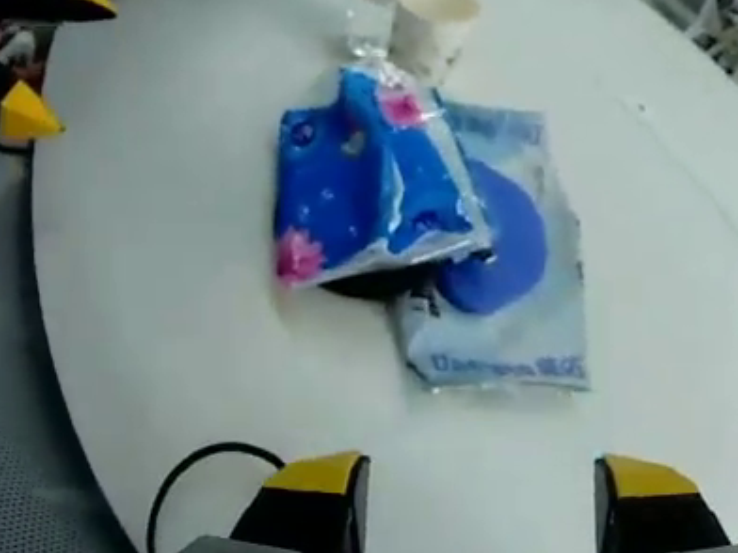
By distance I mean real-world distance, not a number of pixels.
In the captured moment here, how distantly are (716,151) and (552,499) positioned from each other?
501 mm

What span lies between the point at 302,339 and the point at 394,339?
0.163 feet

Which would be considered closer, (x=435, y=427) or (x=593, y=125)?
(x=435, y=427)

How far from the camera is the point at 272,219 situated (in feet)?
0.78

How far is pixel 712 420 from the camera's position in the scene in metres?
0.20

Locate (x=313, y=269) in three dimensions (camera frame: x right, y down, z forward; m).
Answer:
(-0.027, -0.003, 0.193)

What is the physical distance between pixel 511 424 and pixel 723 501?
0.20 metres

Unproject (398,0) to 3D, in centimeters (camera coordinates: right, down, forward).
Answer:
(0.8, -19.4, 23.4)

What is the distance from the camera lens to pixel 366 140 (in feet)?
0.69

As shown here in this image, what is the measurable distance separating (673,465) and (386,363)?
0.663 feet

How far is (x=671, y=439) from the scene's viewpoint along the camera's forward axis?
193 mm

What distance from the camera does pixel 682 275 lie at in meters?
0.26

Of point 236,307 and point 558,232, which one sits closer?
point 236,307

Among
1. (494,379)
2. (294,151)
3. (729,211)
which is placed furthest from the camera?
(729,211)

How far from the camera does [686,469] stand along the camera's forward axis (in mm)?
182

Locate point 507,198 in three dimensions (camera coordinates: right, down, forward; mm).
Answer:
(90, -52, 248)

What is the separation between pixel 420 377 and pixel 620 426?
0.14 metres

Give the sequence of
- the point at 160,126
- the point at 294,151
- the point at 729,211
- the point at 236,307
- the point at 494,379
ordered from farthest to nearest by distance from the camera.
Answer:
the point at 729,211, the point at 160,126, the point at 294,151, the point at 236,307, the point at 494,379

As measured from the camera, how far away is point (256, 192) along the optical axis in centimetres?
24.5

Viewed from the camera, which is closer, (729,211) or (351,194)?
(351,194)

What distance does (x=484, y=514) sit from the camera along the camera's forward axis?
173 millimetres

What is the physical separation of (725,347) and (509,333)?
214mm

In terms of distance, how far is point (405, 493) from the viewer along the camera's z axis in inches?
6.95
